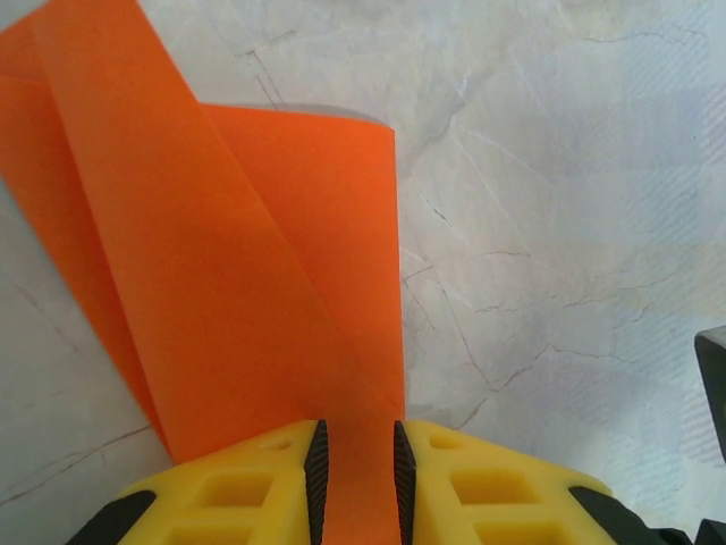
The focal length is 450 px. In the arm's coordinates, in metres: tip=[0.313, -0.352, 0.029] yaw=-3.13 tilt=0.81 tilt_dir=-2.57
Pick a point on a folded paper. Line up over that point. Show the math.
Folded paper: at (227, 283)
Where the gripper would land: (339, 432)
Error right in the picture ≈ -0.025 m
Error up in the picture ≈ 0.034 m
Picture right, in the arm's axes = (cos(yaw), sin(yaw)) = (cos(-3.13), sin(-3.13)) = (-1.000, -0.012)
Picture up, in the arm's axes = (-sin(yaw), cos(yaw)) = (0.012, -1.000)
Move = error right · picture right + error up · picture up = -0.025 · (-1.000, -0.012) + 0.034 · (0.012, -1.000) = (0.025, -0.034) m
Goal = tip + move = (0.313, -0.352) + (0.025, -0.034) = (0.338, -0.386) m
Distance to move = √(0.025² + (-0.034)²) = 0.042 m
Already lined up (within 0.02 m)? 0.042 ≥ 0.02, so no
